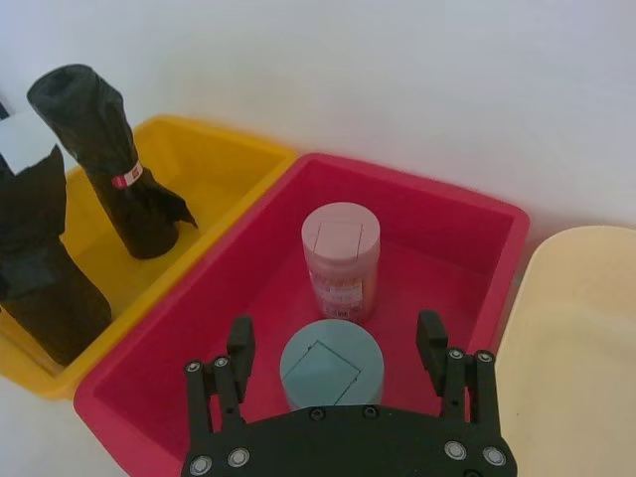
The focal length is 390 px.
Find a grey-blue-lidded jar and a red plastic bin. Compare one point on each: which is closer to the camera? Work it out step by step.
Grey-blue-lidded jar: at (330, 371), depth: about 18.3 cm
Red plastic bin: at (437, 288), depth: about 30.4 cm
Comparison: 18.3 < 30.4
Closer: grey-blue-lidded jar
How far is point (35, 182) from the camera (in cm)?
19.3
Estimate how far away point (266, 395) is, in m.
0.262
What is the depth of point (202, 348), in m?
0.271
